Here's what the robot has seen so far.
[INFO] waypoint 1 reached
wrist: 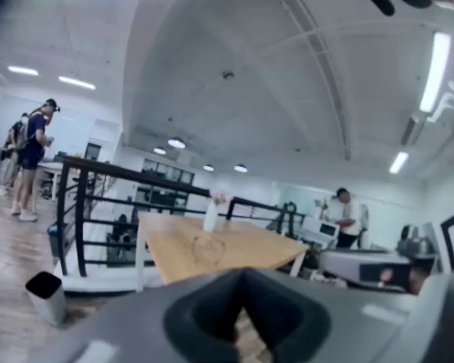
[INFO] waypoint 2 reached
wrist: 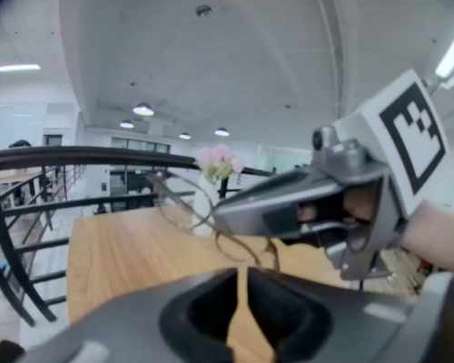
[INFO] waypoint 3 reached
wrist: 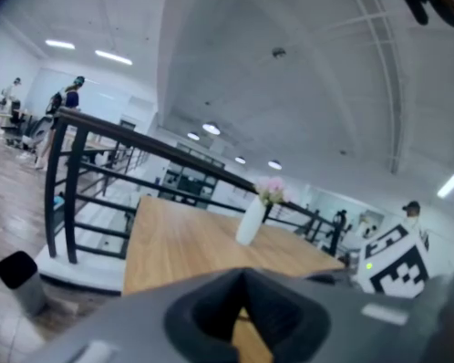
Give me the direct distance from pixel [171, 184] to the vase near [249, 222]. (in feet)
around 20.8 feet
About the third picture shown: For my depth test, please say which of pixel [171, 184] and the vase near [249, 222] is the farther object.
pixel [171, 184]
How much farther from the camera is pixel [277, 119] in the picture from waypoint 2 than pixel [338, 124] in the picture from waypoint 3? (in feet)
6.4 feet
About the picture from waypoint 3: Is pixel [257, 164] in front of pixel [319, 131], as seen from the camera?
no
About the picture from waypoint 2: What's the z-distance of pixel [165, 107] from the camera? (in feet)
around 15.3 feet
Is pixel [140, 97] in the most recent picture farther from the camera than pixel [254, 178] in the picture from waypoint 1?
no
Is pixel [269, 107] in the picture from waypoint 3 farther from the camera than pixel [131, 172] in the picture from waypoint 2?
no
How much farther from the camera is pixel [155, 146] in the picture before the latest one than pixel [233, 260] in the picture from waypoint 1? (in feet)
17.2 feet
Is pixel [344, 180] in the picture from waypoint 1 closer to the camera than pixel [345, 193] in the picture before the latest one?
no
